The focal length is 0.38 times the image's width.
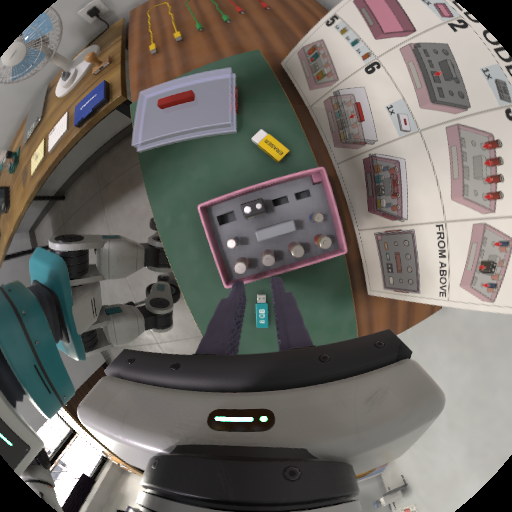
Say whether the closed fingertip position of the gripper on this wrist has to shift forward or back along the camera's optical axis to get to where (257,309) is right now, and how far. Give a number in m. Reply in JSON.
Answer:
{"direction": "forward", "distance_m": 0.076}

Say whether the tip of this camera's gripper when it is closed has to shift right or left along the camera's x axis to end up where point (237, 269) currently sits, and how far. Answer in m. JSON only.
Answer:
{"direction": "left", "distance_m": 0.024}

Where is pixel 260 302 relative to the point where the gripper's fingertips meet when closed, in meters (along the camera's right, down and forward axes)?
(0.004, 0.033, 0.075)

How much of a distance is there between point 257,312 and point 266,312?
0.013 metres

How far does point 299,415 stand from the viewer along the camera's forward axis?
0.131 ft

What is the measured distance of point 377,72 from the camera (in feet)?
0.389

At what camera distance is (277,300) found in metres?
0.145

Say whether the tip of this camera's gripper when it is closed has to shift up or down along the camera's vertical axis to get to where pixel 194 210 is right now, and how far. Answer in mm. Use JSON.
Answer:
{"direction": "up", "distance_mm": 101}

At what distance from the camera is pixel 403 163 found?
0.158 metres

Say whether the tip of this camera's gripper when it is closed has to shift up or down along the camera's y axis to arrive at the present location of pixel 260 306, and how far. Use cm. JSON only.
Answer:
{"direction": "down", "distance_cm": 3.8}

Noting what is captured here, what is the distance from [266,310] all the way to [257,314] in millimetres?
15

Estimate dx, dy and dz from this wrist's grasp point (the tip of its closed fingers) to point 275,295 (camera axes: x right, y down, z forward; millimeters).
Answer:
(13, -4, -50)

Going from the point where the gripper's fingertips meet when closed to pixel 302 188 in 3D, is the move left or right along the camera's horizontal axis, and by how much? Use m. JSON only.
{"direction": "right", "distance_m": 0.055}

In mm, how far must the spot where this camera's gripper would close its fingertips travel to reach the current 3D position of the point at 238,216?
93

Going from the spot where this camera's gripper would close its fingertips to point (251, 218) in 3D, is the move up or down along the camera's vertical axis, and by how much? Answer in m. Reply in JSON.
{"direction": "up", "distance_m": 0.082}

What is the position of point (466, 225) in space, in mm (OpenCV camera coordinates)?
(218, -32, 115)

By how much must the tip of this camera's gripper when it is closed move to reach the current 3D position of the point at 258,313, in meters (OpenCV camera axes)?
(0.001, 0.050, 0.077)

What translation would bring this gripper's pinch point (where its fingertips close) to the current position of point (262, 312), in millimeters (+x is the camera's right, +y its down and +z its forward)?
(7, 48, 76)

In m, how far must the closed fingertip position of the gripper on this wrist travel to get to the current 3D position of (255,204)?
0.092

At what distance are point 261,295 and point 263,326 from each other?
5.2cm
